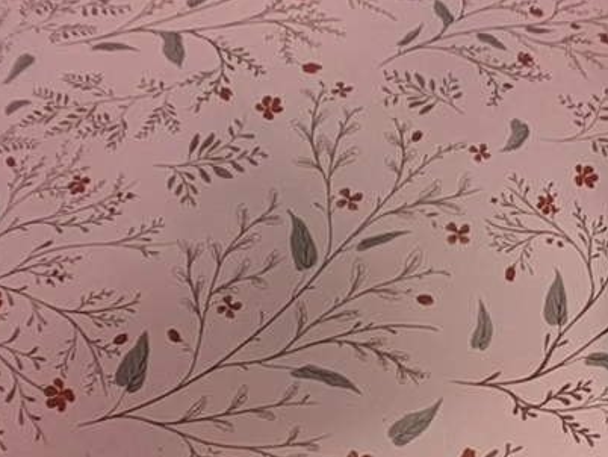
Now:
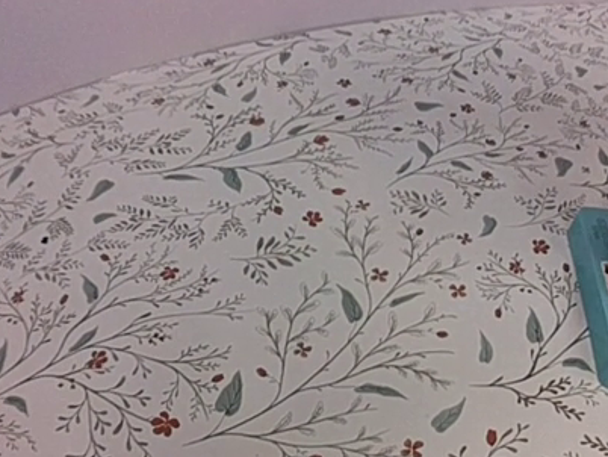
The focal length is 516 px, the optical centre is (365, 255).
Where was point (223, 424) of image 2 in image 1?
[123, 403]
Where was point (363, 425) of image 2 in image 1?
[297, 425]
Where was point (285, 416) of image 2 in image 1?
[197, 401]
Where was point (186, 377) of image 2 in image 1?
[85, 334]
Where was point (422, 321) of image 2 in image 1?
[400, 277]
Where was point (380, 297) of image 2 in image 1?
[345, 234]
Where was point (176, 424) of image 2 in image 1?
[70, 397]
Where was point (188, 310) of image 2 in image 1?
[94, 240]
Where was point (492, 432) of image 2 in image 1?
[469, 452]
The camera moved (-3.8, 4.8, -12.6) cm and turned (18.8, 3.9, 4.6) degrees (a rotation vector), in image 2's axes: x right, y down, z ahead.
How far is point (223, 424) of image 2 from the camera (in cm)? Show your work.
Match in image 1: (123, 403)
Lens distortion: too large to triangulate
Depth ≈ 31.8 cm
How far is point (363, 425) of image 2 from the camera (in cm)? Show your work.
Match in image 1: (297, 425)
Lens distortion: too large to triangulate
Depth ≈ 32.5 cm
